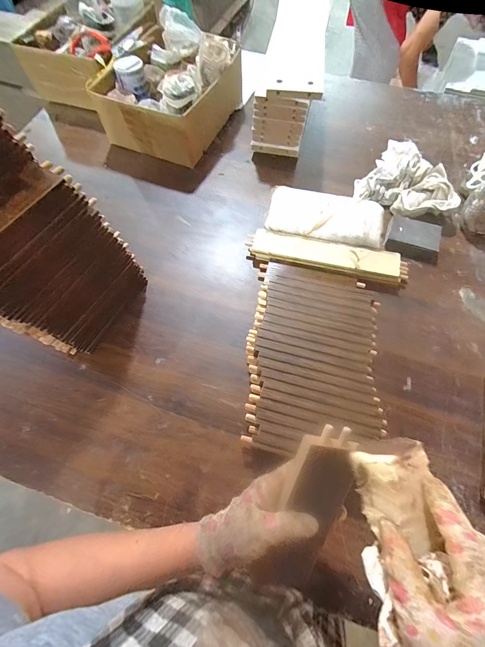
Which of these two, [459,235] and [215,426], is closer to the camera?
[215,426]

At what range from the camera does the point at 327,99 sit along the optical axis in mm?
781

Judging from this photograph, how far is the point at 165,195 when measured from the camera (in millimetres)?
671

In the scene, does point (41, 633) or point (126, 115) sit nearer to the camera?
point (41, 633)

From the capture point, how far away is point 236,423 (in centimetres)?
47.3

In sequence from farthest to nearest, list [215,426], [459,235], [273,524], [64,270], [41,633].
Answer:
[459,235] > [215,426] > [64,270] > [273,524] > [41,633]

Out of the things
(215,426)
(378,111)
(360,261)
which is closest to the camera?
(215,426)

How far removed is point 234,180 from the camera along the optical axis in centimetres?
68.0

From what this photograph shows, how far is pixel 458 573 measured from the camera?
0.191 m

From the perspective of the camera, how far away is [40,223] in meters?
0.354

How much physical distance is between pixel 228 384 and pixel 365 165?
0.607m

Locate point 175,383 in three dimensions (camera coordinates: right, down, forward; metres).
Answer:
(-0.115, 0.104, 0.506)

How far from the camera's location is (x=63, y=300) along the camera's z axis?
43.1 cm

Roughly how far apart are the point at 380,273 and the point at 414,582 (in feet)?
1.523

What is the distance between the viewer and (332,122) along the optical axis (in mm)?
744

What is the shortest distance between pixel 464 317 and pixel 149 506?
0.629 m

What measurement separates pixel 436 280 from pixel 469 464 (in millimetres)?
327

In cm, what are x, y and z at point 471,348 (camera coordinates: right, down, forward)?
(40.9, 4.4, 51.8)

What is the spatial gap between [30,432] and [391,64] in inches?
81.36

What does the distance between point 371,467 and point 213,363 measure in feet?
1.049

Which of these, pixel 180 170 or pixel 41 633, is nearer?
pixel 41 633

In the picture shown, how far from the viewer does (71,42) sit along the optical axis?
686mm

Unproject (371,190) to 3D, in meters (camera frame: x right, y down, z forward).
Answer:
(0.281, -0.289, 0.629)
